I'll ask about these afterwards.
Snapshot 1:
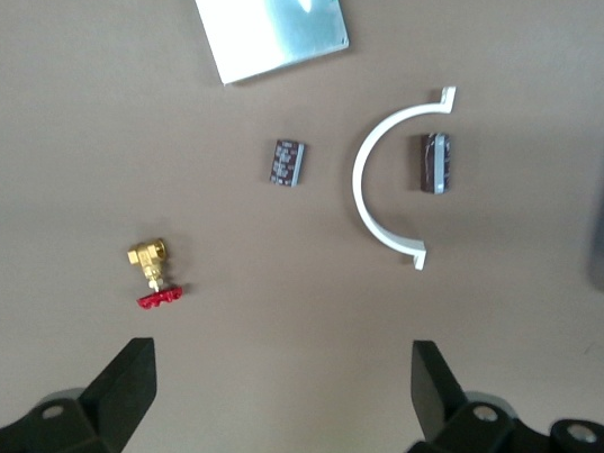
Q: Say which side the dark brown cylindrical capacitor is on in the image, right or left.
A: Right.
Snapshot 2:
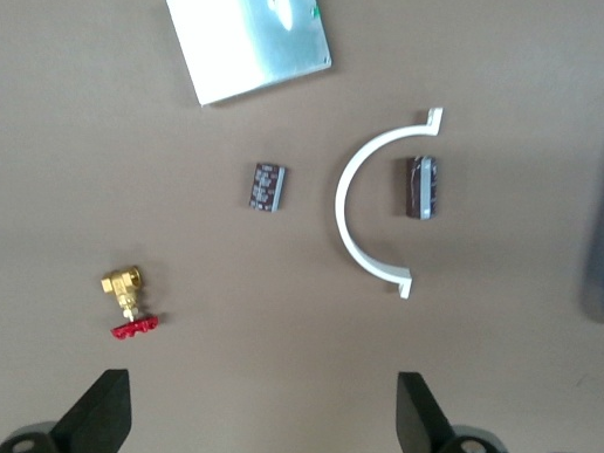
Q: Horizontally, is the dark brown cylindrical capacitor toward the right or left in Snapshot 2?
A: Right.
